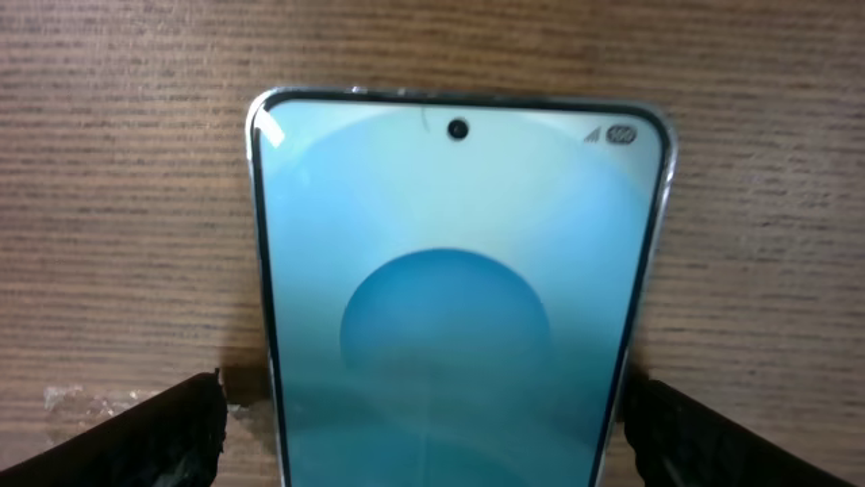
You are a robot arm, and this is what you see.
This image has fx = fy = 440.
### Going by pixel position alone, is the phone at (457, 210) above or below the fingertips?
above

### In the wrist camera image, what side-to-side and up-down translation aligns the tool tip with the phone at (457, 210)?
right: 0.5 cm, then up: 4.3 cm

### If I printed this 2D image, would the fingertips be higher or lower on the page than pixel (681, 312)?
lower

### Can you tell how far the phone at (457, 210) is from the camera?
~8.0 cm

